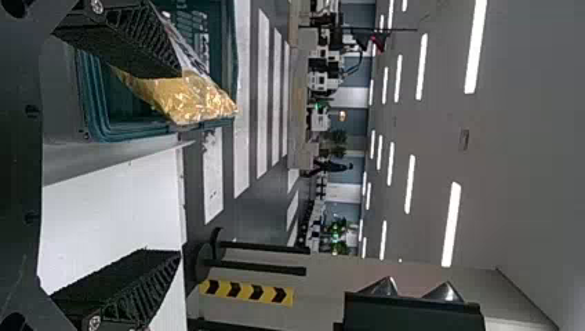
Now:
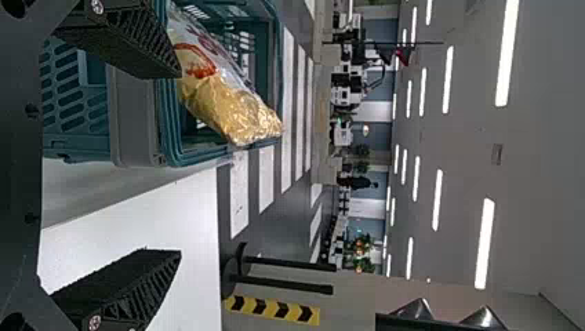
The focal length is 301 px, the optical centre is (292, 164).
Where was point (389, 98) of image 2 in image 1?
[366, 84]
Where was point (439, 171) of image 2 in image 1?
[412, 157]
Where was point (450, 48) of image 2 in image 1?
[424, 36]
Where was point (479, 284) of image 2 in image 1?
[445, 263]
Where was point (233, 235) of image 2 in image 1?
[208, 219]
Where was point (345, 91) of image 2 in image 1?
[322, 76]
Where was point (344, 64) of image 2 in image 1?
[321, 48]
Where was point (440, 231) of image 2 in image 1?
[412, 214]
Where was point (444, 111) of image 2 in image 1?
[418, 97]
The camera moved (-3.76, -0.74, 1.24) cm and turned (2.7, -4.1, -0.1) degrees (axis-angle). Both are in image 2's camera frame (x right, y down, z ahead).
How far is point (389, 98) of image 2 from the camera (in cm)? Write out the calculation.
In image 1: (366, 84)
Lens distortion: small
Corrected for the turn = (366, 84) rotated by (-2.7, 4.1, 0.1) degrees = (388, 98)
Shift in x = 388 - 389 = -1 px, too small to triangulate
Depth ≈ 1313.7 cm
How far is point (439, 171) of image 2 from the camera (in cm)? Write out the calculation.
In image 1: (412, 157)
Lens distortion: small
Corrected for the turn = (412, 157) rotated by (-2.7, 4.1, 0.1) degrees = (438, 171)
Shift in x = 438 - 439 = -1 px, too small to triangulate
Depth ≈ 604.6 cm
